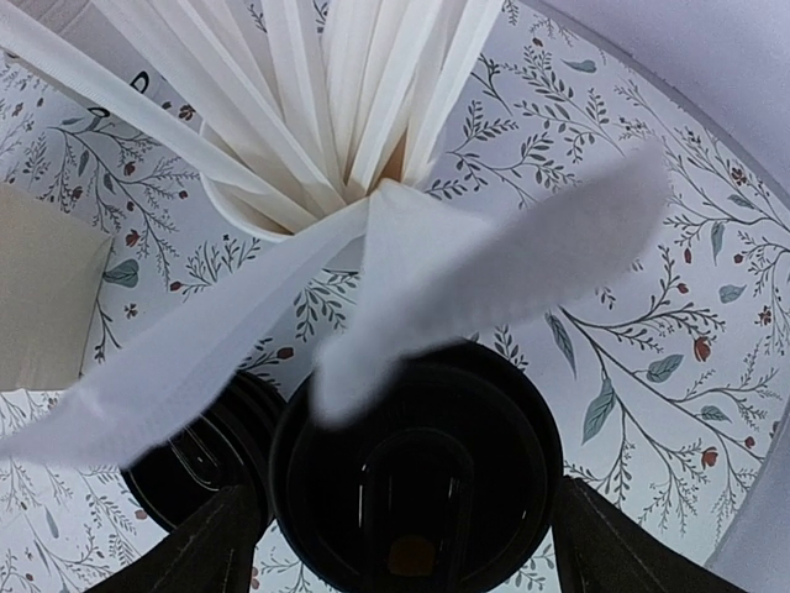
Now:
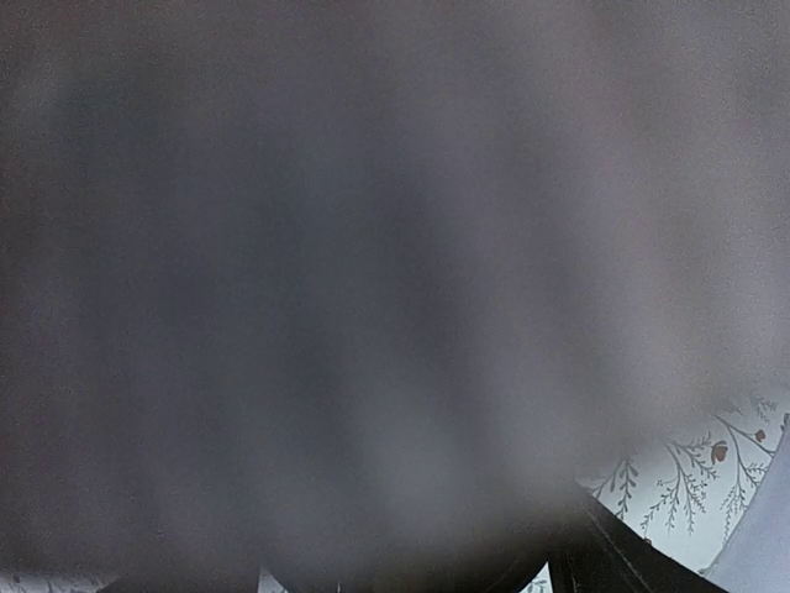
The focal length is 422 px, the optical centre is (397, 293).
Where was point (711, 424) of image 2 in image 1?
[702, 431]
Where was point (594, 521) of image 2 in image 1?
on the gripper
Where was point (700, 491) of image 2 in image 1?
[691, 494]
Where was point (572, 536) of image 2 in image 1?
on the gripper
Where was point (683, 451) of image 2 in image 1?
[674, 456]
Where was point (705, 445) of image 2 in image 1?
[696, 451]
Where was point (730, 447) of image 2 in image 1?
[720, 453]
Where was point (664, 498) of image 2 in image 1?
[657, 500]
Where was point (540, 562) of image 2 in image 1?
on the gripper
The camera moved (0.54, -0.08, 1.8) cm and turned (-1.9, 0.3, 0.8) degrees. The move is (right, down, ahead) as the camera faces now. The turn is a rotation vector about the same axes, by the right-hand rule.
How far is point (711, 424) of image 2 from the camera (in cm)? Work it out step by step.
Same point in image 1: (702, 431)
Lens distortion: too large to triangulate
Depth ≈ 20.1 cm
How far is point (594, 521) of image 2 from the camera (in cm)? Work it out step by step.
Same point in image 1: it moves with the camera, so can't triangulate
Depth ≈ 6.9 cm
